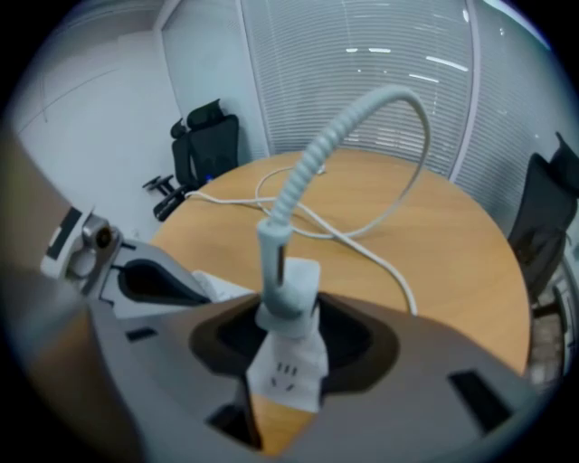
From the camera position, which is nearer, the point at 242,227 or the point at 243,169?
the point at 242,227

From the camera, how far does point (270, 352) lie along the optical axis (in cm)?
9.2

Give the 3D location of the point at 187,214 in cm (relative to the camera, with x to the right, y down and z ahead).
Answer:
(-28.5, -3.7, 32.0)

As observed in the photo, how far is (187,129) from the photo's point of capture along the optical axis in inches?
38.92

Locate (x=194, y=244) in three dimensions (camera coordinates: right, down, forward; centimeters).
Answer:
(-18.7, 3.1, 23.0)

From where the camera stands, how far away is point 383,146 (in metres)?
0.52

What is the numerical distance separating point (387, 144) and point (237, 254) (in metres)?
0.75

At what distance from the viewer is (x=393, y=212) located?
0.766 ft

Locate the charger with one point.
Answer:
(291, 285)

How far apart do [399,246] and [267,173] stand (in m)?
0.44

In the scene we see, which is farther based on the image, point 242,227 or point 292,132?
point 292,132

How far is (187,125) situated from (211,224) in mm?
1126

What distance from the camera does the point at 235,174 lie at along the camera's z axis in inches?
19.90

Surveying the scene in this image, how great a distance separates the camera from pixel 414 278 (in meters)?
0.14

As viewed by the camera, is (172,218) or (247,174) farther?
(247,174)

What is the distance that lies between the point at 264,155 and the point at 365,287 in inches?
40.93

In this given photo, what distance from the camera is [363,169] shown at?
0.40 m

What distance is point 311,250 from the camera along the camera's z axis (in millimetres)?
196
